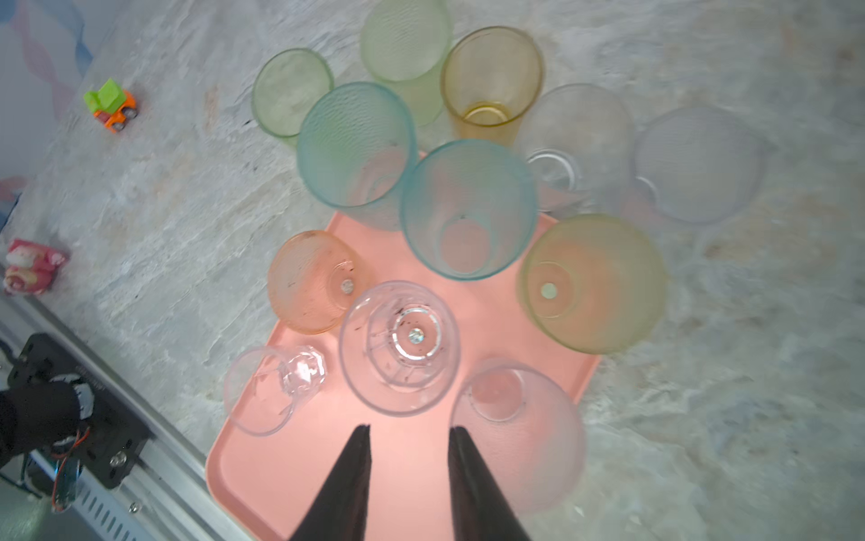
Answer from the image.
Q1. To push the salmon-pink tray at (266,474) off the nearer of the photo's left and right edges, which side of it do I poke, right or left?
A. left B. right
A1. B. right

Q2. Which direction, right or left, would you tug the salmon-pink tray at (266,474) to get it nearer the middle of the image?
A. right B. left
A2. A. right

